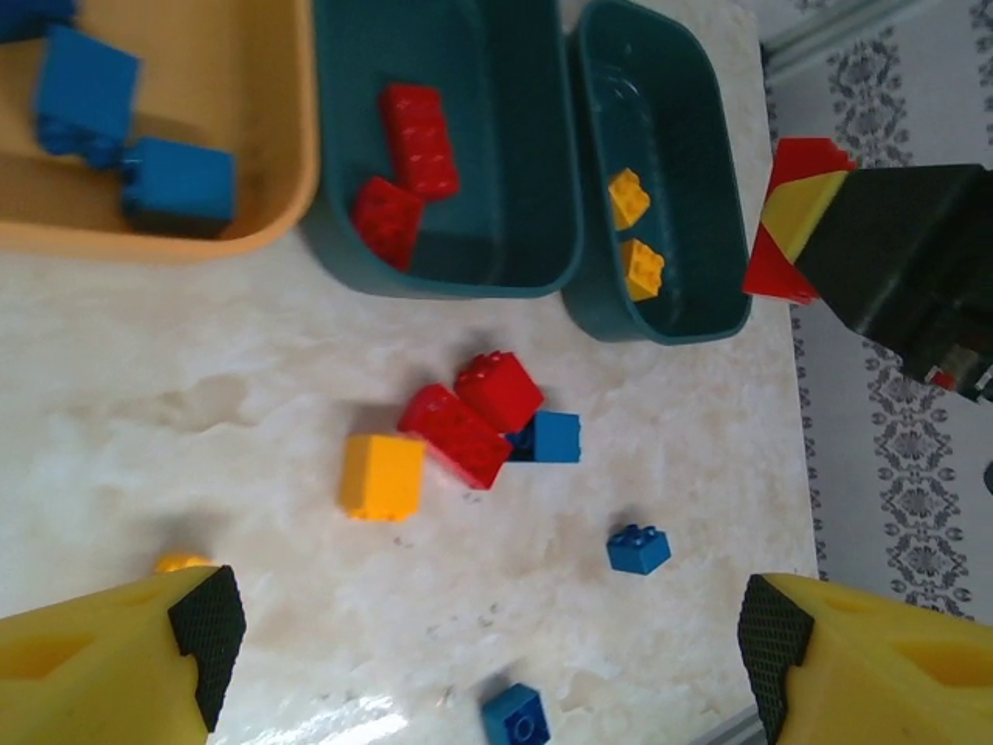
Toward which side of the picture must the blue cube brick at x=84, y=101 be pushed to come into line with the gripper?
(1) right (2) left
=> 1
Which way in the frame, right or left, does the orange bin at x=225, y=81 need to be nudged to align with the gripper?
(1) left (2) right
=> 2
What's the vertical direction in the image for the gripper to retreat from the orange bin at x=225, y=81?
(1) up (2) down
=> 2
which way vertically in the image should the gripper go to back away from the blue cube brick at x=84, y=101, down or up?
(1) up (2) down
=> 2
